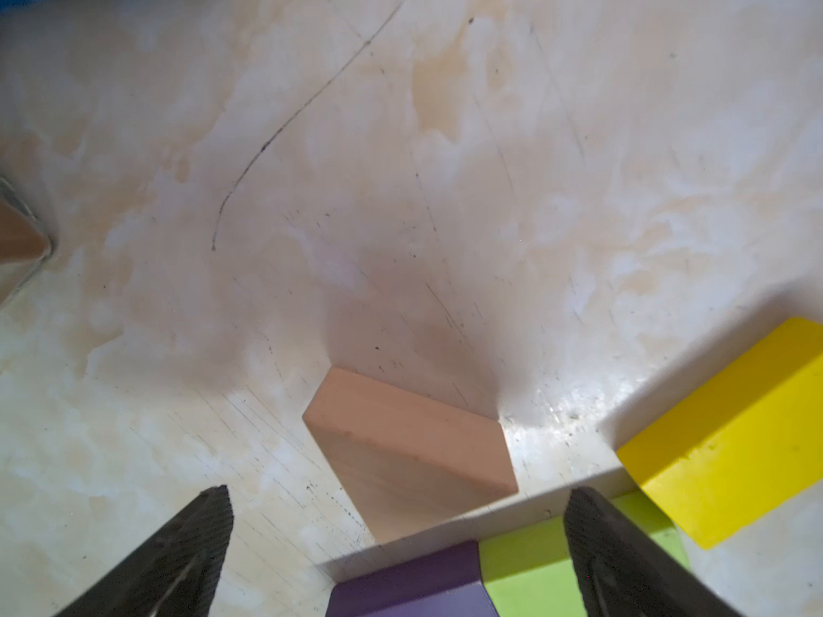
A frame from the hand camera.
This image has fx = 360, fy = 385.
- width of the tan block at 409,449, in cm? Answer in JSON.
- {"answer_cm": 4.6}
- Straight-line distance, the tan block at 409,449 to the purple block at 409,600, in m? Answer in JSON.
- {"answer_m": 0.067}
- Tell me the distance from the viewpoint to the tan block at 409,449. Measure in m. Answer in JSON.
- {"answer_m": 0.093}
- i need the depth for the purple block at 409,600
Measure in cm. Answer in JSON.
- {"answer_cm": 12.3}
